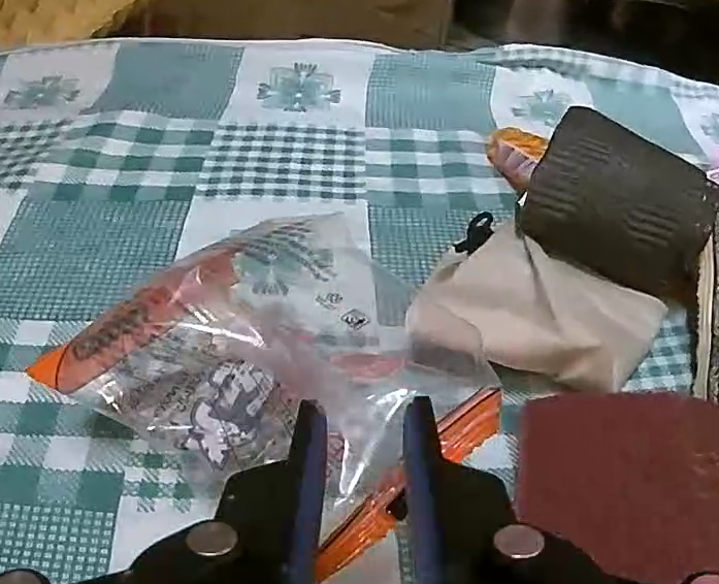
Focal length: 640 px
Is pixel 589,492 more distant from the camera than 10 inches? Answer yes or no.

no

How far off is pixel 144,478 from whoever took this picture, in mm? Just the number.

177

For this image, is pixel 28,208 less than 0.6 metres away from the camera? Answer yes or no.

yes

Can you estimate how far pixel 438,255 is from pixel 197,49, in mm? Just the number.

212

